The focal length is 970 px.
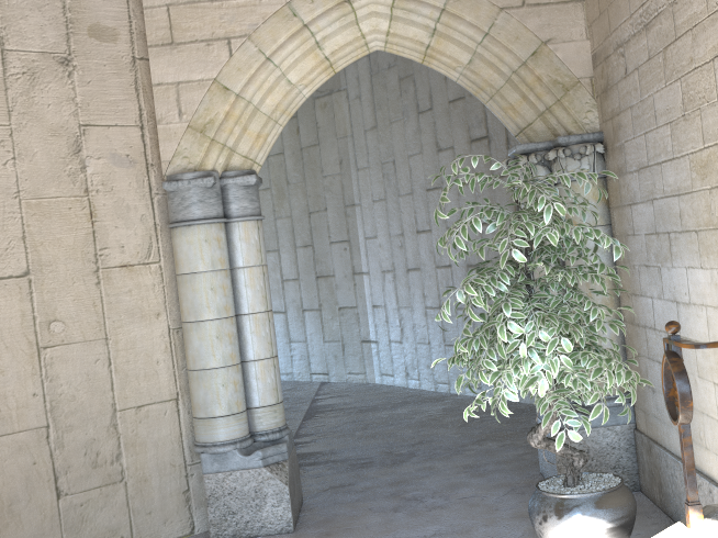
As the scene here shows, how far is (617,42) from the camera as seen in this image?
4168 millimetres

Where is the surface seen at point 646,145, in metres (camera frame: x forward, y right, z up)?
(3.92, 1.17, 0.50)

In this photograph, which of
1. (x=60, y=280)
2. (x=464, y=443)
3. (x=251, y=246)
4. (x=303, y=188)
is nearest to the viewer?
(x=60, y=280)

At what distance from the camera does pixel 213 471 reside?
4668 millimetres

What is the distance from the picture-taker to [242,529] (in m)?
4.67

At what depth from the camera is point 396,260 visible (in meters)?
9.01

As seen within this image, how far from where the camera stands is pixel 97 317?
4.60 meters

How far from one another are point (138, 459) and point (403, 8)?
98.9 inches

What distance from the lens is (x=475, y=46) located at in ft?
15.6

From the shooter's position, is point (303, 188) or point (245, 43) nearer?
point (245, 43)

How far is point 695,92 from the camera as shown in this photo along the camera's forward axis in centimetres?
327

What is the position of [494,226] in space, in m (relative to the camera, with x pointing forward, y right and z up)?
(3.64, 0.51, 0.16)

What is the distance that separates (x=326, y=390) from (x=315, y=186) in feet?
6.92

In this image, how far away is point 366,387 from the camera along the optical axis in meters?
9.47

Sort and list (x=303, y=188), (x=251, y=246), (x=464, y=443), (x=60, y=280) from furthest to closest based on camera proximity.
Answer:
(x=303, y=188)
(x=464, y=443)
(x=251, y=246)
(x=60, y=280)

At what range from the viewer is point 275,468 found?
4.70 m

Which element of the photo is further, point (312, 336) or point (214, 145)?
point (312, 336)

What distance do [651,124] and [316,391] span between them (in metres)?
6.23

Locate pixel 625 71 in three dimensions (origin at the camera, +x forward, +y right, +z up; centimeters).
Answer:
(410, 114, 84)

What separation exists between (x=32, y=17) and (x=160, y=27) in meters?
0.58

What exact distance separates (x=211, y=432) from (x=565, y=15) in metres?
2.63

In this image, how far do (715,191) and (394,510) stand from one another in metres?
2.43

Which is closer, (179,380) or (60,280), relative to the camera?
(60,280)
